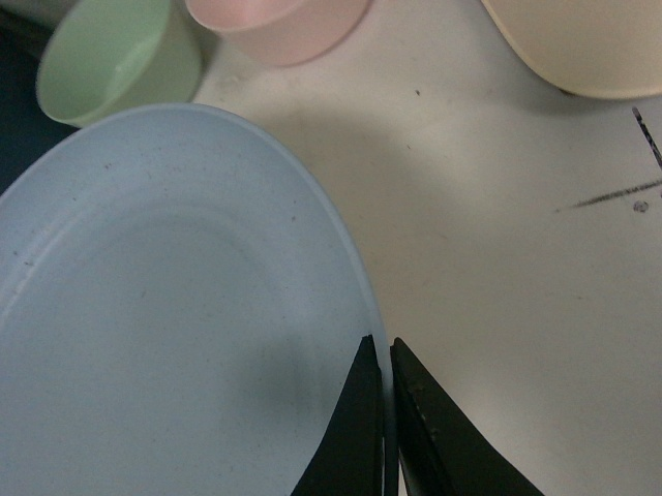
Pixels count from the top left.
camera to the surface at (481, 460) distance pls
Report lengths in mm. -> 63mm
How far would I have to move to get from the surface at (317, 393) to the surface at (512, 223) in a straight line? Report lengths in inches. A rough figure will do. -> 4in
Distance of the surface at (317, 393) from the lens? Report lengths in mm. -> 121mm
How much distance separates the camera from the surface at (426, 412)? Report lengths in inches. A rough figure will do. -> 3in
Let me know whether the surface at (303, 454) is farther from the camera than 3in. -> yes
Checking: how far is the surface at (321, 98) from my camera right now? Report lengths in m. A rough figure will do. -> 0.24m
